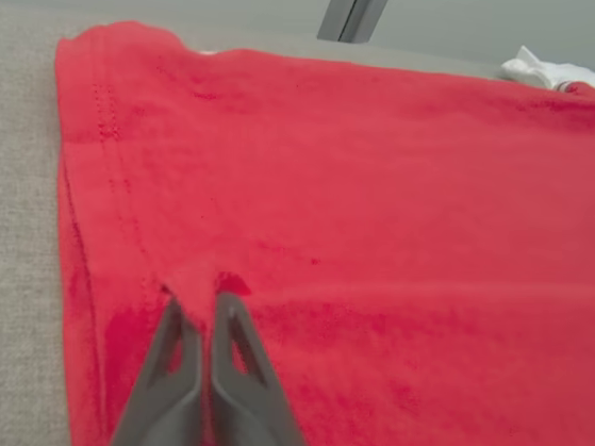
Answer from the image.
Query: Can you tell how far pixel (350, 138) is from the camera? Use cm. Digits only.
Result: 20.3
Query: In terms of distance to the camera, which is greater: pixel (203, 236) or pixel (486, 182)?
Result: pixel (486, 182)
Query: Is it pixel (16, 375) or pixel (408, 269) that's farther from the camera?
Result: pixel (408, 269)
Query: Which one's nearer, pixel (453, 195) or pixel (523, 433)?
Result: pixel (523, 433)
